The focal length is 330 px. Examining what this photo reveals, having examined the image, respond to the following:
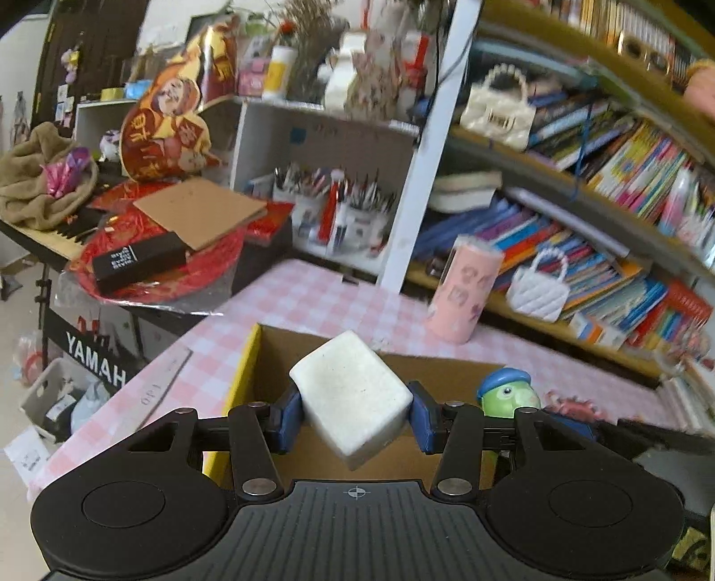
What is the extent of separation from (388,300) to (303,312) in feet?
0.573

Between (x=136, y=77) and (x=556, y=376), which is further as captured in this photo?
(x=136, y=77)

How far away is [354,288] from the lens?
620mm

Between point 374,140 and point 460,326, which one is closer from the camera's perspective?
point 460,326

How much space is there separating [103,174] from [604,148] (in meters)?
1.269

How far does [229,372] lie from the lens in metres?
0.371

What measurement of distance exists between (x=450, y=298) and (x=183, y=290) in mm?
410

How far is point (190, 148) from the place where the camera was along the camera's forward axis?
2.005 feet

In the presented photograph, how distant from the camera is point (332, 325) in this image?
508mm

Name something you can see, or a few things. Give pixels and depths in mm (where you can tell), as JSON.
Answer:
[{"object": "bookshelf", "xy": [626, 188], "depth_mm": 500}, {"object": "white block", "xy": [352, 397], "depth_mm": 133}, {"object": "open yellow box", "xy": [244, 385]}, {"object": "pink checked tablecloth", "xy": [313, 300], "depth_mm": 557}]

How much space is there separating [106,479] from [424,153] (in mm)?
585

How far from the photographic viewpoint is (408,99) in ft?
1.851

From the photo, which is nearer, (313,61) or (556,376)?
(556,376)

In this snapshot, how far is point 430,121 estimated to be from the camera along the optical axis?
19.33 inches

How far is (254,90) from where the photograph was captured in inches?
24.14

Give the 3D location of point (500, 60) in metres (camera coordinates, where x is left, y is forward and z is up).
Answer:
(-0.257, 0.439, 0.450)

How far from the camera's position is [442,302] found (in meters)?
0.529

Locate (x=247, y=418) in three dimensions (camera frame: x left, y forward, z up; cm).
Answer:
(3.3, 9.2, -3.3)
